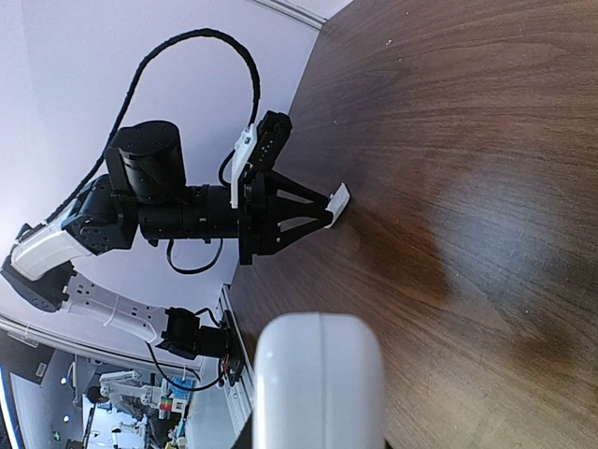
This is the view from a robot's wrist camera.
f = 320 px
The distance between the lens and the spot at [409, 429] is 186 mm.
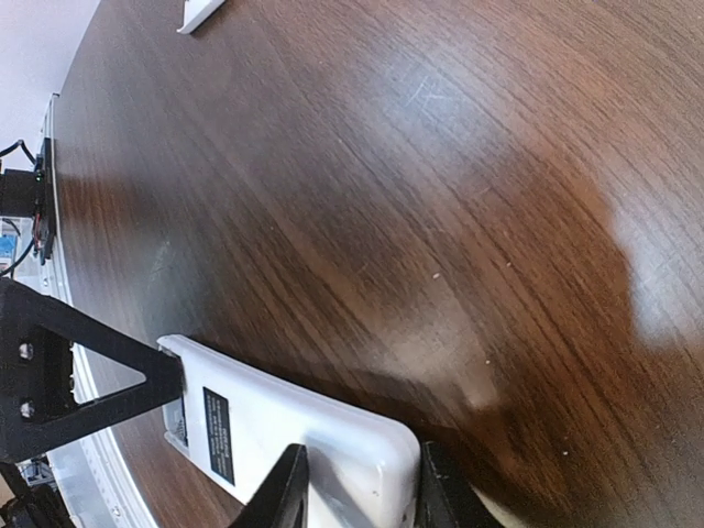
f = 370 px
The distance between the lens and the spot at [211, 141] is 155 mm.
